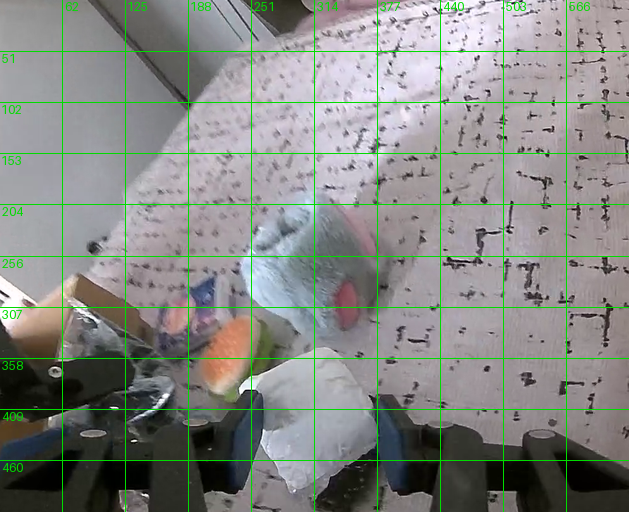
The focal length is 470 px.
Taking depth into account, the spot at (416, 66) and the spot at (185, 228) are 28.9cm apart.
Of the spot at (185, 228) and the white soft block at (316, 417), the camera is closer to the white soft block at (316, 417).
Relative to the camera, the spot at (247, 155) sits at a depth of 50.6cm.
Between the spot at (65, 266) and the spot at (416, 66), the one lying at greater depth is the spot at (65, 266).
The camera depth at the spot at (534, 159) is 27.9cm.
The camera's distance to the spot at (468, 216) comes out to 28.3cm.
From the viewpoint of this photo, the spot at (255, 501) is 25.7cm away.
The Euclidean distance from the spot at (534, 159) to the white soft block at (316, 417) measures 23.2cm.
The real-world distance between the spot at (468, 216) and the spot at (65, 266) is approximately 140.6cm.
